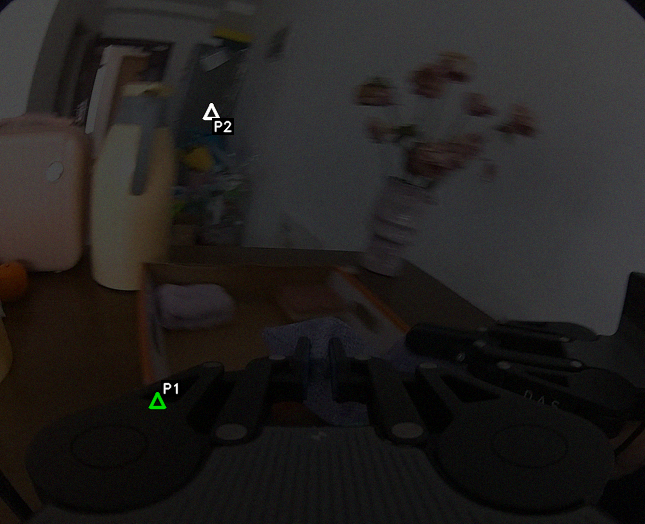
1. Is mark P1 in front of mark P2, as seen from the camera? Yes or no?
Yes
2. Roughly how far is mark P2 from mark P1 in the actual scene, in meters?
Approximately 3.082m
